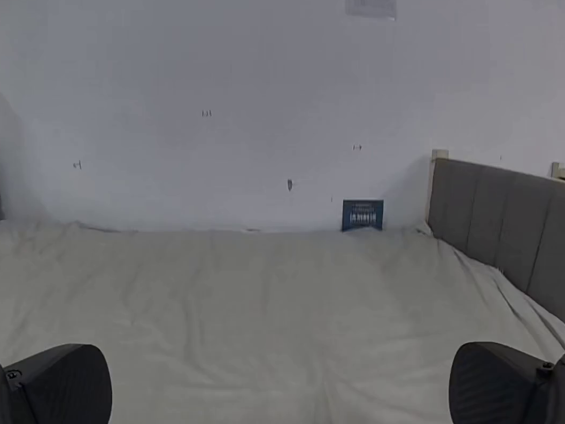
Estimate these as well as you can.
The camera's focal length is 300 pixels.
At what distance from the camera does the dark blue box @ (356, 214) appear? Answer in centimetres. The dark blue box @ (356, 214) lies at roughly 124.8 cm from the camera.
